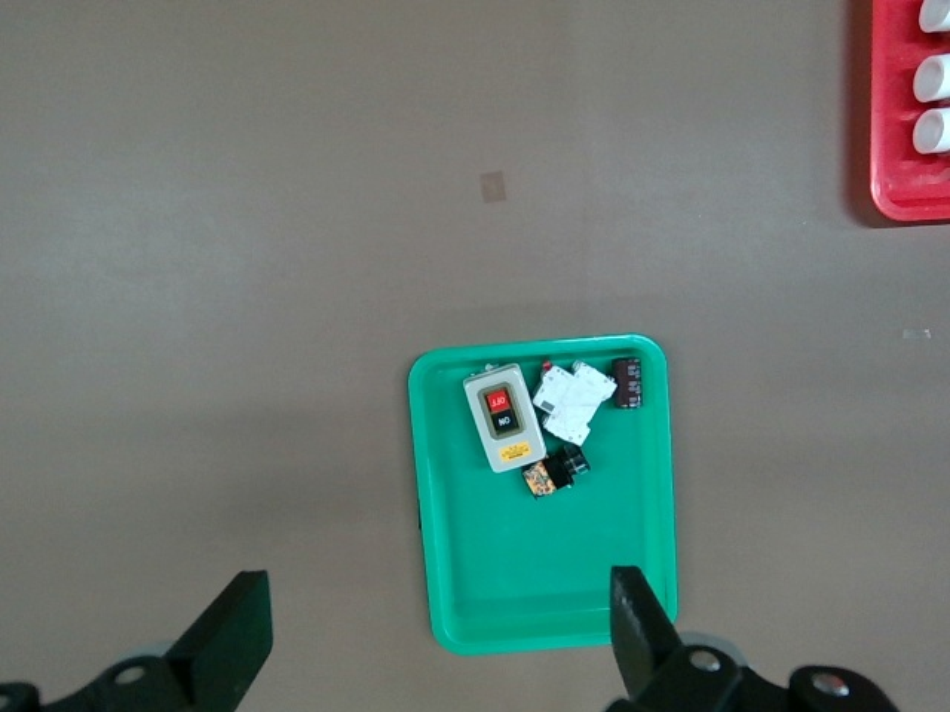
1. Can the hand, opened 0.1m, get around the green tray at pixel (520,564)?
Nope.
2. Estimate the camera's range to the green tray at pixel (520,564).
63.5cm or so.
